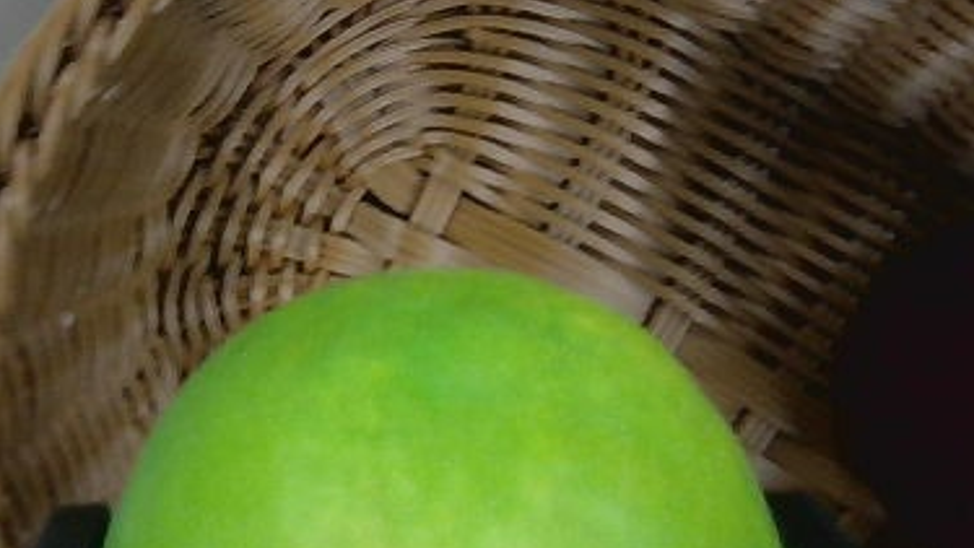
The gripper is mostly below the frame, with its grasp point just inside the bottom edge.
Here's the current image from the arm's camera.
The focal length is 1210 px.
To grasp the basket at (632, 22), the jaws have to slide right.
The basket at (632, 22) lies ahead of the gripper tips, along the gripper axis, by 13 centimeters.
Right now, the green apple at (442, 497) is 4 centimeters from the gripper tips.
